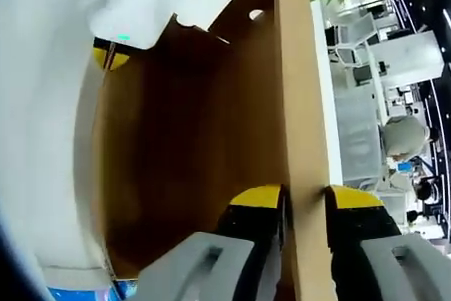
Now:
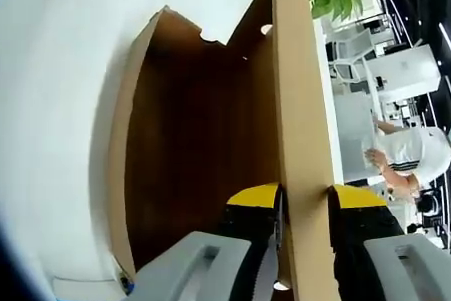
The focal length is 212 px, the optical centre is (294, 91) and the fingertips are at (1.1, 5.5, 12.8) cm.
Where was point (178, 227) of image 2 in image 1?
[163, 220]
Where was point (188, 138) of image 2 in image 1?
[169, 125]
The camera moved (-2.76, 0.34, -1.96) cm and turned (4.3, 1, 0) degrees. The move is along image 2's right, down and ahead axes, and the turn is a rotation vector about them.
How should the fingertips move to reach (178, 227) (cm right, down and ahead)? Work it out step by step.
Match in image 1: (163, 220)
Lens distortion: too large to triangulate
Estimated depth ≈ 20.9 cm
Right of the camera ≈ -15.6 cm
Down from the camera ≈ 18.3 cm
From the fingertips = (right, down, depth) − fingertips = (-15.6, 18.3, 20.9) − (1.1, 5.5, 12.8) = (-16.7, 12.8, 8.1) cm
Is that point where the fingertips would close? no
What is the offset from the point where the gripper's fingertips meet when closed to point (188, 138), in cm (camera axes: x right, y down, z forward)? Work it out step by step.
Match in image 1: (169, 125)
Lens distortion: too large to triangulate
Estimated depth ≈ 27.2 cm
Right of the camera ≈ -15.2 cm
Down from the camera ≈ 6.8 cm
From the fingertips = (right, down, depth) − fingertips = (-15.2, 6.8, 27.2) − (1.1, 5.5, 12.8) = (-16.3, 1.3, 14.4) cm
Is that point where the fingertips would close? no
